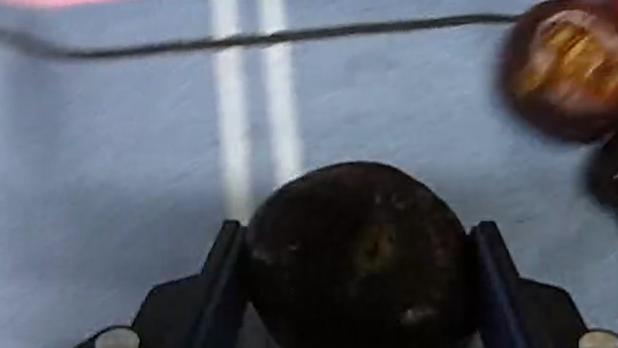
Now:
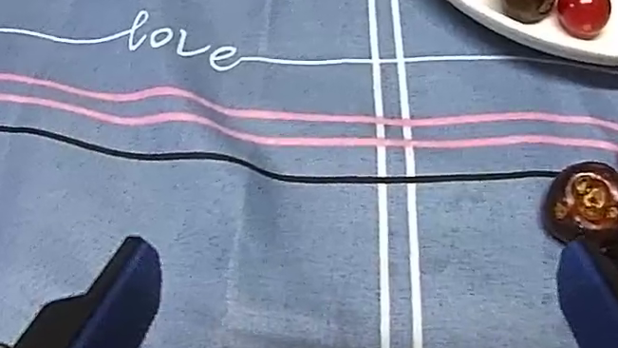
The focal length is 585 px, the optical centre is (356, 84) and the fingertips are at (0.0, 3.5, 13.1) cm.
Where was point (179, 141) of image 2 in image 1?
out of view
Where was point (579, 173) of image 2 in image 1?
[552, 16]
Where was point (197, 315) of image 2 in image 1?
out of view
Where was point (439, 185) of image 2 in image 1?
[320, 46]
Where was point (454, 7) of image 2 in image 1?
out of view
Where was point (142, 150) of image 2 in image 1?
out of view
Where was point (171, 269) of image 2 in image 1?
out of view
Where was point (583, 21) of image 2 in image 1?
out of view
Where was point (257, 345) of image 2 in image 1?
out of view
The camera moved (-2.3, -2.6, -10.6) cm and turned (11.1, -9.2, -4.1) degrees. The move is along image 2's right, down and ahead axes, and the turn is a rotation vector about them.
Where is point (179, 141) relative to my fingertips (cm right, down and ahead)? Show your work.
In image 1: out of view, so can't triangulate
Depth: about 27.3 cm
Right of the camera: about -8.5 cm
Down from the camera: about 2.8 cm
From the fingertips = (right, down, depth) - fingertips = (-8.5, 2.8, 27.3) - (0.0, 3.5, 13.1) = (-8.5, -0.7, 14.2) cm
Between the fingers? no
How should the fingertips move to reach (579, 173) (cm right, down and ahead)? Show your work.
In image 1: (552, 16)
Lens distortion: too large to triangulate
Depth: about 24.9 cm
Right of the camera: about 10.1 cm
Down from the camera: about 4.0 cm
From the fingertips = (right, down, depth) - fingertips = (10.1, 4.0, 24.9) - (0.0, 3.5, 13.1) = (10.1, 0.5, 11.8) cm
Between the fingers? no
